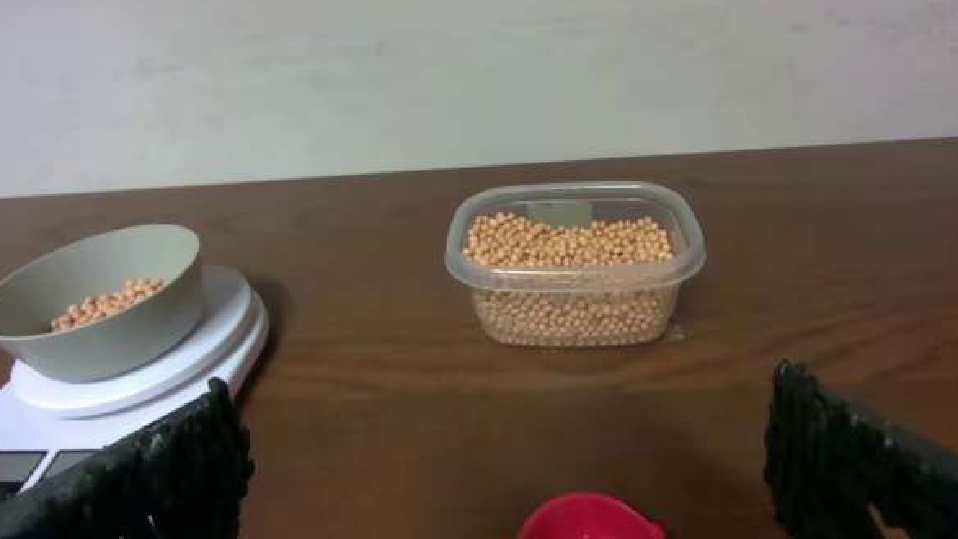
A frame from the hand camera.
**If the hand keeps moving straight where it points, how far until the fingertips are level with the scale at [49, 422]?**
16.0 centimetres

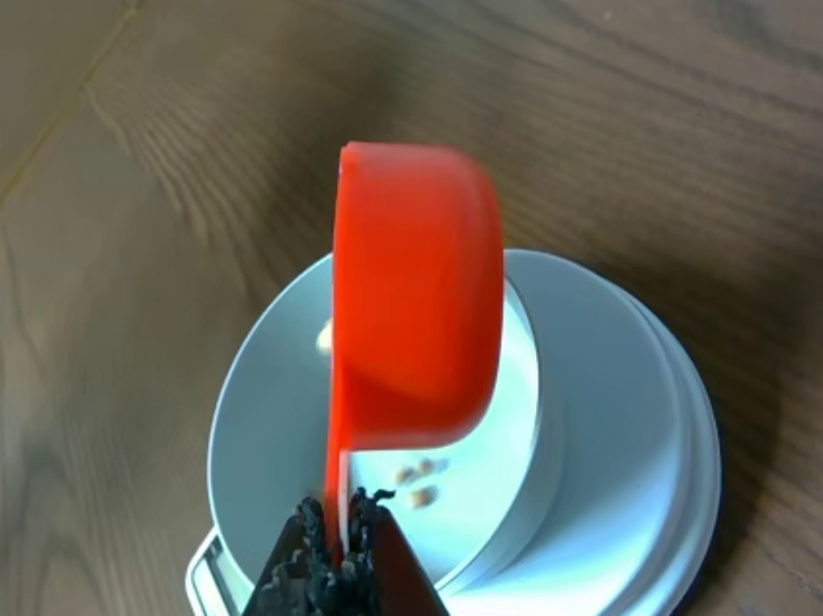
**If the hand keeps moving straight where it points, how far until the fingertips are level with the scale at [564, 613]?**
5.4 centimetres

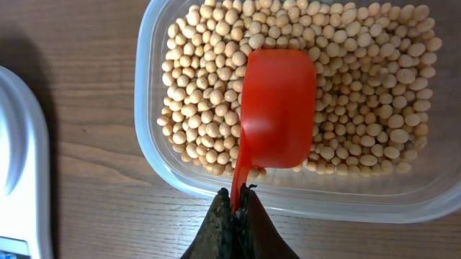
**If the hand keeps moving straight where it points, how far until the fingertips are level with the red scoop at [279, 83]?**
3.0 centimetres

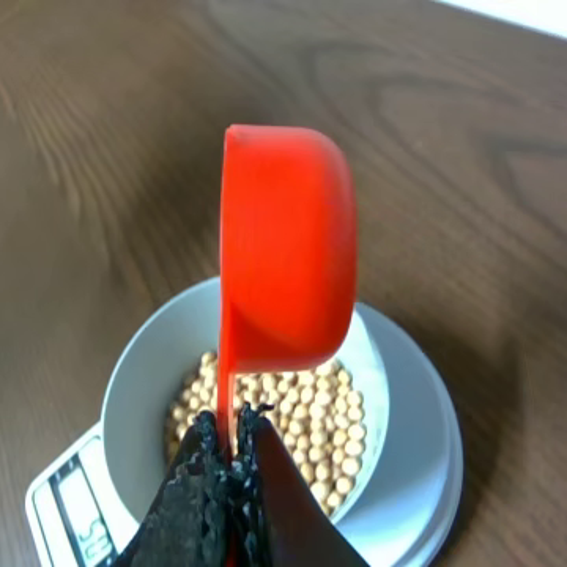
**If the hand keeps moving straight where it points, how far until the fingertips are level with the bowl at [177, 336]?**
14.2 centimetres

